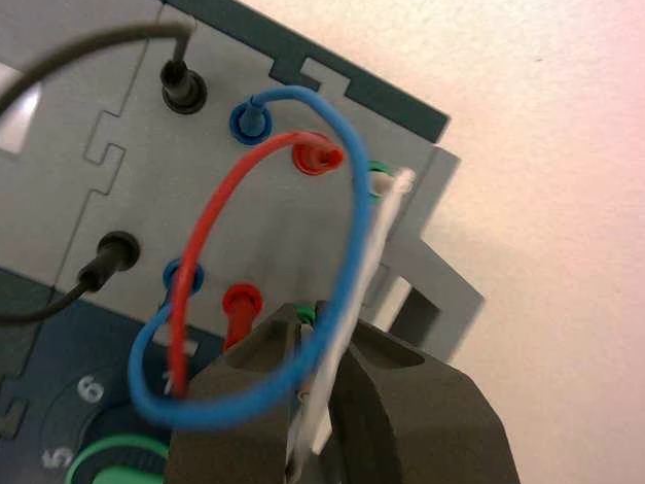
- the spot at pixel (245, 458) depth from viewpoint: 68 mm.
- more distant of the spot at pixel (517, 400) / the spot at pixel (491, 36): The spot at pixel (517, 400).
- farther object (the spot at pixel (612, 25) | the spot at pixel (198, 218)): The spot at pixel (612, 25).
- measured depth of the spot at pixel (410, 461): 71 mm.
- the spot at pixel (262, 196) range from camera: 153 mm.
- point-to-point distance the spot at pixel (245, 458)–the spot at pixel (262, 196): 99 mm.
